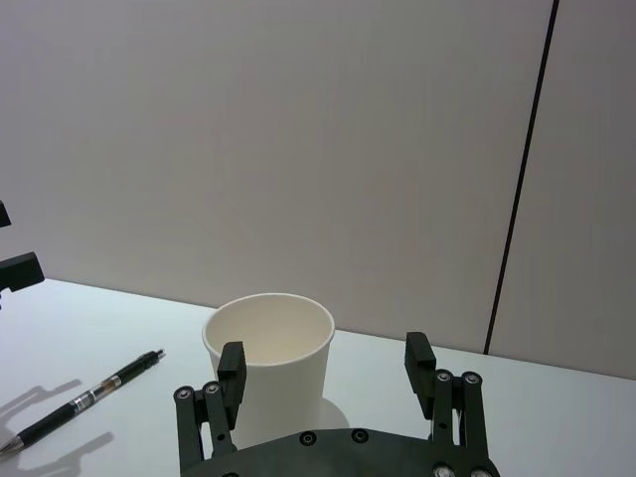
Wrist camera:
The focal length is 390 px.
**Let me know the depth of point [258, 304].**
~12.0 in.

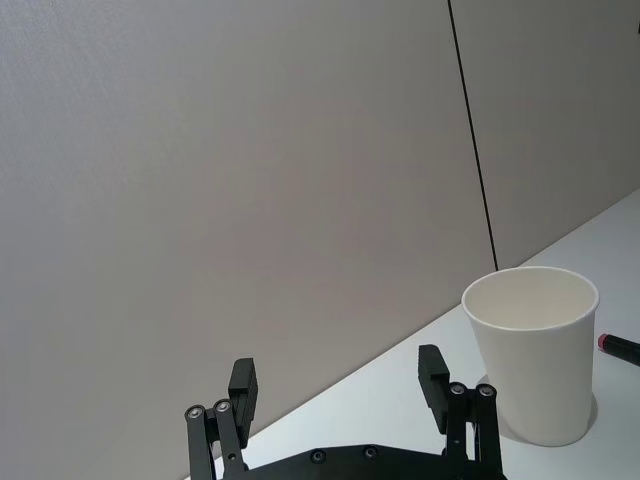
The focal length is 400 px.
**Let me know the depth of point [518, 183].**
~20.7 in.

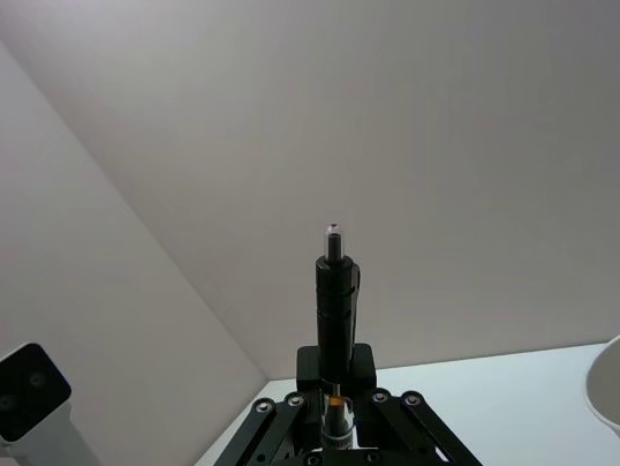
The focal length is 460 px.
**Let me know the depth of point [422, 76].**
~15.7 in.

